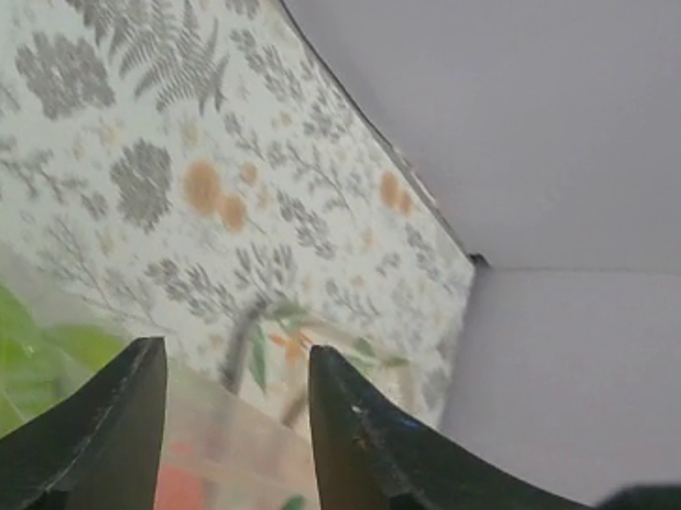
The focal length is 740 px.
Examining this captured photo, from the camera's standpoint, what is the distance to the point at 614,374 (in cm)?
90.5

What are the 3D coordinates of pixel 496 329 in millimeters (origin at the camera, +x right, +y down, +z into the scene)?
(201, 98, 998)

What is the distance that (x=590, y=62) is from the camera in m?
0.643

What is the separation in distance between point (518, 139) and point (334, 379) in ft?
2.243

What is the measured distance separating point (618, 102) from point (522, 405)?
1.333 feet

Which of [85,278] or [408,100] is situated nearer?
[85,278]

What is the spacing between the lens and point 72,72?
44.3cm

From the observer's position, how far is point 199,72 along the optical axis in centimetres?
54.1

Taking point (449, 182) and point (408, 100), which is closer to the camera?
point (408, 100)

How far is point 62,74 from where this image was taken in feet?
1.430

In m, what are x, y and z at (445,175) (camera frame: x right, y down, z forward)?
(0.116, -0.090, 0.859)

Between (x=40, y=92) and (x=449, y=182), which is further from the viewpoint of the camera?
(x=449, y=182)

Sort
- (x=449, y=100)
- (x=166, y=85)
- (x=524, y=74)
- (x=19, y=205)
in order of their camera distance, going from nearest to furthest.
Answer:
(x=19, y=205)
(x=166, y=85)
(x=524, y=74)
(x=449, y=100)

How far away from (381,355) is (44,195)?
0.434 metres

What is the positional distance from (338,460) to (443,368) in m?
0.840

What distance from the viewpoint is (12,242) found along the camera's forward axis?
0.409 m

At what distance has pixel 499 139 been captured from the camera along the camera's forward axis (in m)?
0.772

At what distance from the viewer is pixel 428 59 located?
0.687 m

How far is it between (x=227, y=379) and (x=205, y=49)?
255 mm

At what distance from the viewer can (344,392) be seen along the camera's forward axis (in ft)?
0.365

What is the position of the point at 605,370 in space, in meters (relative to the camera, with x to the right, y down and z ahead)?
(0.309, 0.137, 0.912)

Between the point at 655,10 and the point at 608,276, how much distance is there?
0.453 m

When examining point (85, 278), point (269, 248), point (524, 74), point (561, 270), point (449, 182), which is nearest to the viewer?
point (85, 278)
